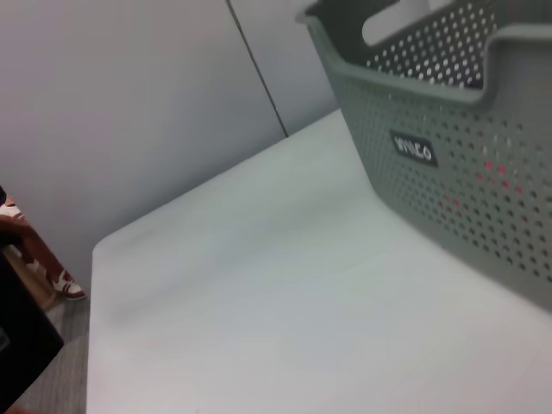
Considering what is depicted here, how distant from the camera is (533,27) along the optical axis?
0.22 metres

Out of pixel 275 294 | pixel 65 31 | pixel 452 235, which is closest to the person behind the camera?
pixel 452 235

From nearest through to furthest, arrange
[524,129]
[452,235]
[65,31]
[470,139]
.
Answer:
[524,129], [470,139], [452,235], [65,31]

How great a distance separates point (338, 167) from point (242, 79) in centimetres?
23.4

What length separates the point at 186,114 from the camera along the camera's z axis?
0.76m

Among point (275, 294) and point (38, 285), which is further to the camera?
point (38, 285)

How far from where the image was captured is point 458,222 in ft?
1.23

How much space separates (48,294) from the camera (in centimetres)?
246.0

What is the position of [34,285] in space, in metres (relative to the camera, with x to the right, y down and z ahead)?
(-1.133, 0.343, 2.418)

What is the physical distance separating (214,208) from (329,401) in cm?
37.2

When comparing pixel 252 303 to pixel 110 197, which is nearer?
pixel 252 303

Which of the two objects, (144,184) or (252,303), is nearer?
(252,303)

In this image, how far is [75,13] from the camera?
0.67 metres

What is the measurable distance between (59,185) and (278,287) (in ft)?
1.39

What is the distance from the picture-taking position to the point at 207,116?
77.2 centimetres

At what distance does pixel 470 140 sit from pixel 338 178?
307 millimetres

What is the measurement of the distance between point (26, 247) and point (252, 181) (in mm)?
2123

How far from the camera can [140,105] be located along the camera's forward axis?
73.6 centimetres

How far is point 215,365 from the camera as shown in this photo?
0.43 m

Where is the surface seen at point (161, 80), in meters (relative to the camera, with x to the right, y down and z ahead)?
(-0.167, -0.181, 0.733)

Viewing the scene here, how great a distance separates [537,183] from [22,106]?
64.5 centimetres

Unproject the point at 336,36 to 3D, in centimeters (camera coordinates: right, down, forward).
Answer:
(5.3, -16.5, 50.0)

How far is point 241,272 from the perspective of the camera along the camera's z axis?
0.53 metres
